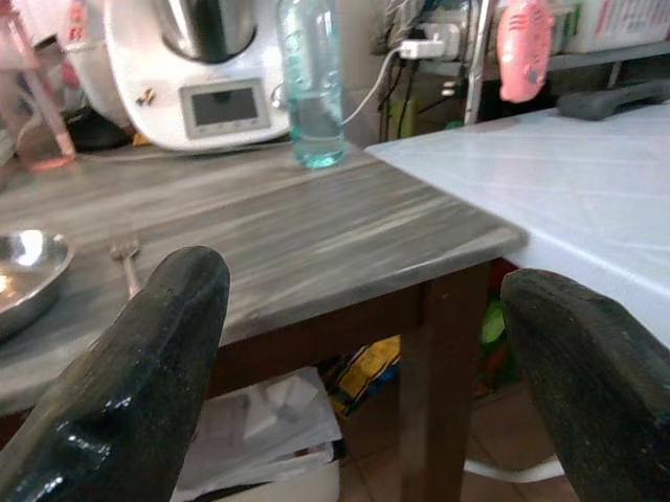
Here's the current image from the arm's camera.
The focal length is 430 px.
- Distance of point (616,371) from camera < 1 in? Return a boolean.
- false
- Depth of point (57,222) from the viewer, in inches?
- approximately 17.6 in
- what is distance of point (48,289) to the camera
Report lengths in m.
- approximately 0.283 m
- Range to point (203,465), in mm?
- approximately 671 mm
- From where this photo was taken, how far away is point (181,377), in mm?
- approximately 71 mm
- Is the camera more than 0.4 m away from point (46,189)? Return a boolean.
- true
